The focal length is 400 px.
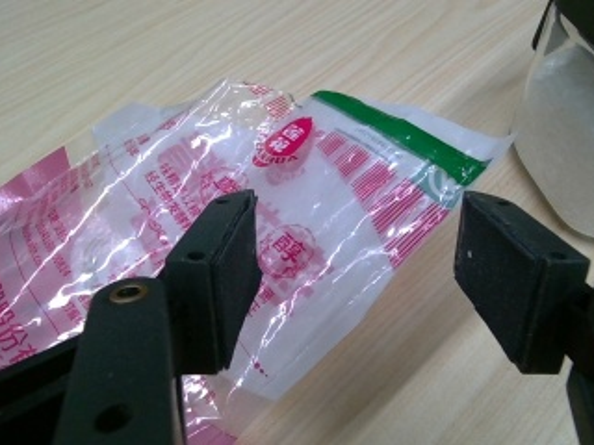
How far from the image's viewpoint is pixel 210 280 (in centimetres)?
7.4

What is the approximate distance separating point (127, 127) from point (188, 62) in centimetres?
10.5

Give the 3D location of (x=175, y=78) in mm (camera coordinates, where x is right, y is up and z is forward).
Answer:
(-75, 90, 258)

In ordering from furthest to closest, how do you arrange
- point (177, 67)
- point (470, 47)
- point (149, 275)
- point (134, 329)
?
point (177, 67) → point (470, 47) → point (149, 275) → point (134, 329)

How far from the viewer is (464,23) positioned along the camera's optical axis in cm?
24.5

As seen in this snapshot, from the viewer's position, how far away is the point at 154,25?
0.996 feet

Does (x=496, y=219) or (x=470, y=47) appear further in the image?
(x=470, y=47)

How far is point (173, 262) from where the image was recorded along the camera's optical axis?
7.4 cm

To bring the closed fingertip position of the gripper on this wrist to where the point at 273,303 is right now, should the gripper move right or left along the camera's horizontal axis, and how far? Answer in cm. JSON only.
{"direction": "left", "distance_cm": 2.7}

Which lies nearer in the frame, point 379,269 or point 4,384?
point 4,384

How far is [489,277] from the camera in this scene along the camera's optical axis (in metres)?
0.086

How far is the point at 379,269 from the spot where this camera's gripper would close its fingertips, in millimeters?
13

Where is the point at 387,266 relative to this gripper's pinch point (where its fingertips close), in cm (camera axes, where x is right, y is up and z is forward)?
(0.8, -0.6, 0.9)

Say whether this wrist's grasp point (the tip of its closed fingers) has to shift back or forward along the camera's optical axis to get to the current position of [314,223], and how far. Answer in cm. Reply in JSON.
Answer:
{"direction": "forward", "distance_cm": 2.6}

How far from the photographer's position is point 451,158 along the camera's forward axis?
0.447ft

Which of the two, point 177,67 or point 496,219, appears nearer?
point 496,219

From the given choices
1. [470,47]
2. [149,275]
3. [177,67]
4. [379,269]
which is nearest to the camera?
[379,269]

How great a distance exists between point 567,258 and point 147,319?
0.073 m

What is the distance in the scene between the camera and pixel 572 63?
5.13 inches

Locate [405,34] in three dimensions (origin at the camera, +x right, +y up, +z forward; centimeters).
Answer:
(6.8, 11.9, 24.8)

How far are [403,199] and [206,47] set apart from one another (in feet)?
0.667

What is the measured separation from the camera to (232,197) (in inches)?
3.88

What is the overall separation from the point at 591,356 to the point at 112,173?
157 mm

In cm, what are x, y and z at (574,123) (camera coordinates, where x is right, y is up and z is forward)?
(9.7, 3.5, 13.2)

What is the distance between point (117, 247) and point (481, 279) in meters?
0.121

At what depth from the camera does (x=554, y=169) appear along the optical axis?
0.147m
